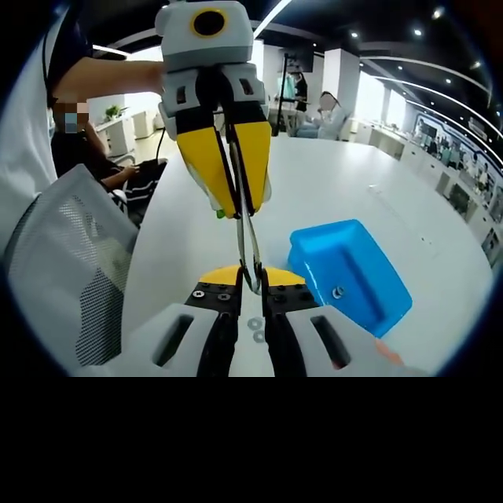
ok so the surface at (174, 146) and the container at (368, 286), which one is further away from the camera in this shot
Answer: the surface at (174, 146)
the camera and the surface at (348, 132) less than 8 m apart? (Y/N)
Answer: Y
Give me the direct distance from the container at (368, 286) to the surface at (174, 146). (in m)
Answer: 2.96 m
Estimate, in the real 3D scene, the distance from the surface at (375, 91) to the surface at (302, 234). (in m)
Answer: 5.67 m
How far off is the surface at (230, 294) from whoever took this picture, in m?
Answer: 0.07 m
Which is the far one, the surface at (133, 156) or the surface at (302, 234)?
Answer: the surface at (133, 156)
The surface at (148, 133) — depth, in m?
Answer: 3.16 m
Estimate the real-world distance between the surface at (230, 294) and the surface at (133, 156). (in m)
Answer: 1.18 m
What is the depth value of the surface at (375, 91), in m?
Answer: 3.27 m
